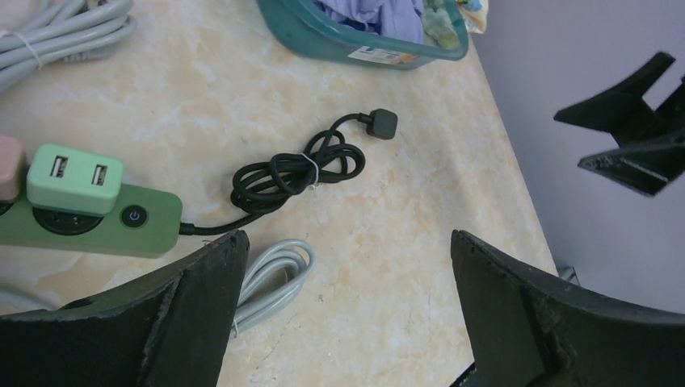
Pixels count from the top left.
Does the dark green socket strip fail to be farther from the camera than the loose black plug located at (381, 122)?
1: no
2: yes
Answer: 2
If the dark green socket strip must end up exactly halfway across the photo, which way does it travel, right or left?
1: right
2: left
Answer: 1
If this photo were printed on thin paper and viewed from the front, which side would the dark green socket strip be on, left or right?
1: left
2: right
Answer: 1
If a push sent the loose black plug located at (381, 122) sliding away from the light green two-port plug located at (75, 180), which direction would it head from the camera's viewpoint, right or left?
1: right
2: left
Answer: 1
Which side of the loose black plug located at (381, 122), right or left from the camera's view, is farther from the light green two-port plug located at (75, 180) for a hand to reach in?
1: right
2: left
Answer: 1
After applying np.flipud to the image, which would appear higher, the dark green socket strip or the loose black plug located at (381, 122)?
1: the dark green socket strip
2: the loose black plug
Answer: 1
